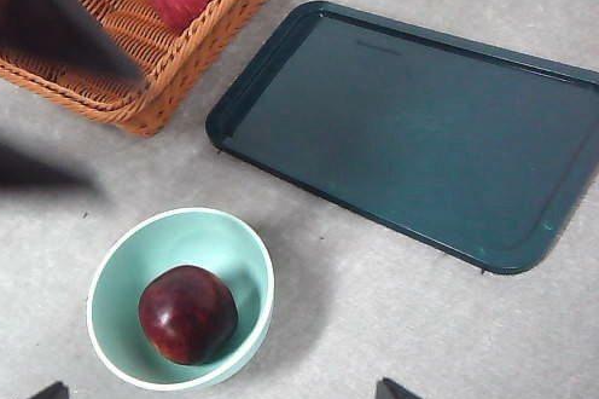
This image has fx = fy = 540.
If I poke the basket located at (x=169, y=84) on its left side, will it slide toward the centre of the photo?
yes
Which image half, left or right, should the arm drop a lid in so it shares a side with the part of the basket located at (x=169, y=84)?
left
